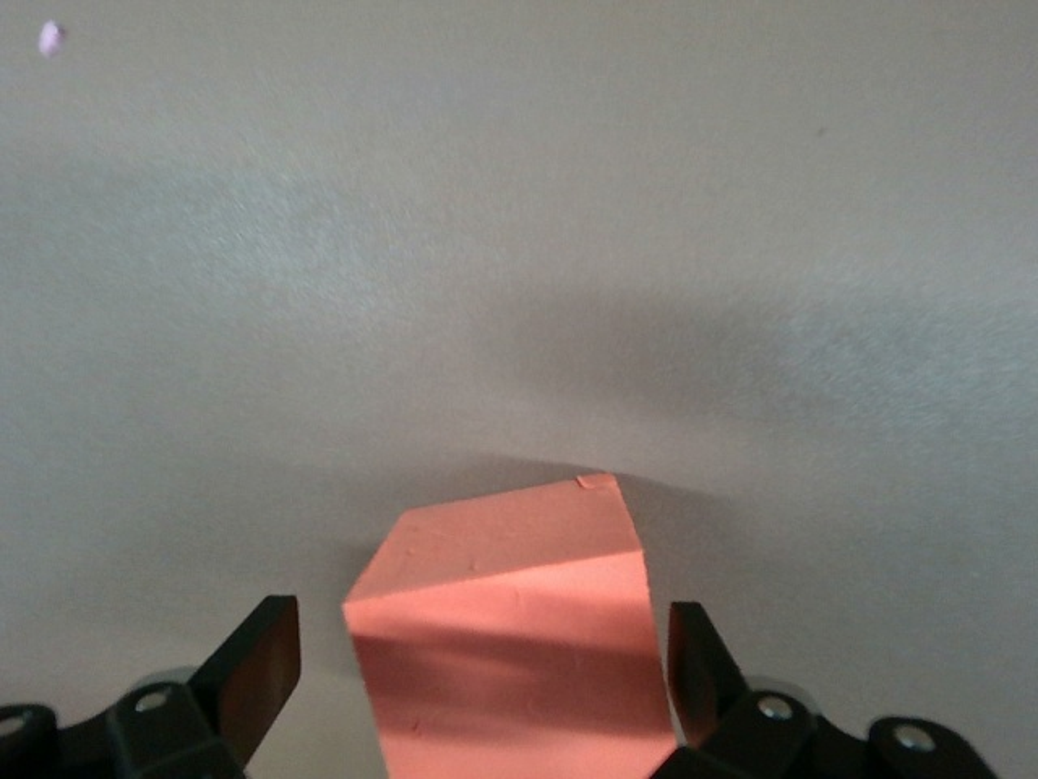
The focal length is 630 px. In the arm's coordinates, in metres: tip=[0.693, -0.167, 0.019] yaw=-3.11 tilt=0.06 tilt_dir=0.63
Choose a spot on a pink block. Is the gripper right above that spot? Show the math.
Pink block: pixel (498, 612)
Where the gripper would land: (484, 634)
Gap right in the picture ≈ 0.008 m
Gap up in the picture ≈ 0.024 m
Picture right, in the arm's axes = (cos(yaw), sin(yaw)) = (cos(-3.11), sin(-3.11)) = (-1.000, -0.032)
Picture up, in the arm's axes = (-sin(yaw), cos(yaw)) = (0.032, -1.000)
Move = gap right * picture right + gap up * picture up = 0.008 * (-1.000, -0.032) + 0.024 * (0.032, -1.000) = (-0.007, -0.024) m
New position = tip + move = (0.693, -0.167) + (-0.007, -0.024) = (0.686, -0.191) m
Distance to move = sqrt((-0.007)^2 + (-0.024)^2) = 0.025 m
Lined up (within 0.02 m)? 0.025 >= 0.02, so no
